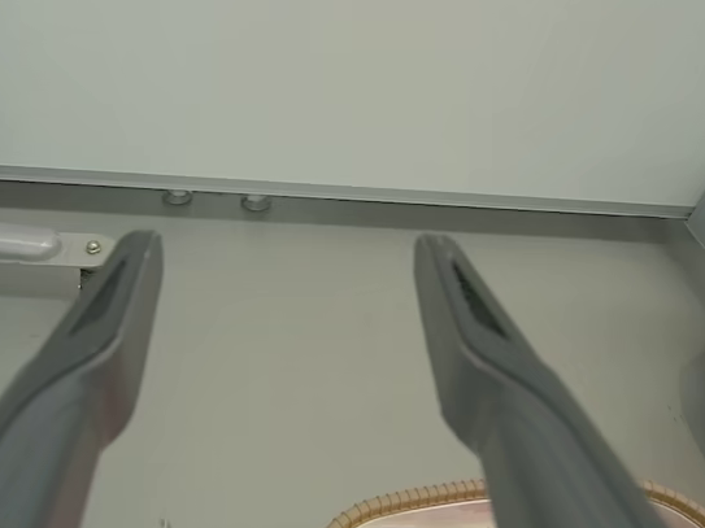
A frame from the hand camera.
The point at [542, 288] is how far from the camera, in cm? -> Its depth is about 80.2 cm.
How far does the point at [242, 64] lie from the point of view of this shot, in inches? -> It's 24.2 in away.
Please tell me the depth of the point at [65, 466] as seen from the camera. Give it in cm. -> Approximately 6.9 cm.
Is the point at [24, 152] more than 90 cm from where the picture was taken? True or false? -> False.
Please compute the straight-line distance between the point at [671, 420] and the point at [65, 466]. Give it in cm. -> My estimate is 73.4 cm.
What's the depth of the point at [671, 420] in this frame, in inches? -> That's 27.4 in.
